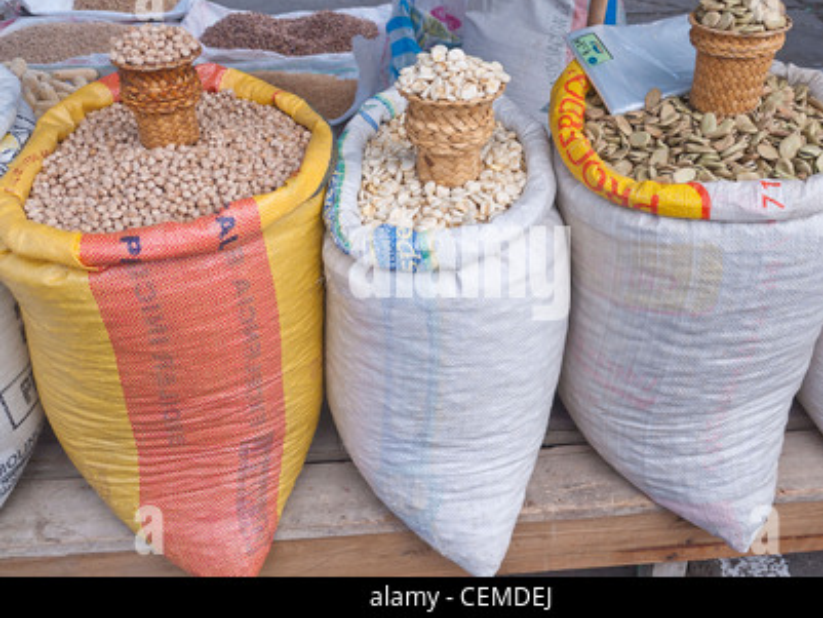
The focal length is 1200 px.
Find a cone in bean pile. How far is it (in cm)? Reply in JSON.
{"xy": [450, 111], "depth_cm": 140.7}
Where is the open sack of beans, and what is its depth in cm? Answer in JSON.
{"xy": [702, 276], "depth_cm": 138.4}
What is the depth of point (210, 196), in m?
1.407
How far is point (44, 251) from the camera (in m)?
1.334
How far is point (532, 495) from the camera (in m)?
1.584
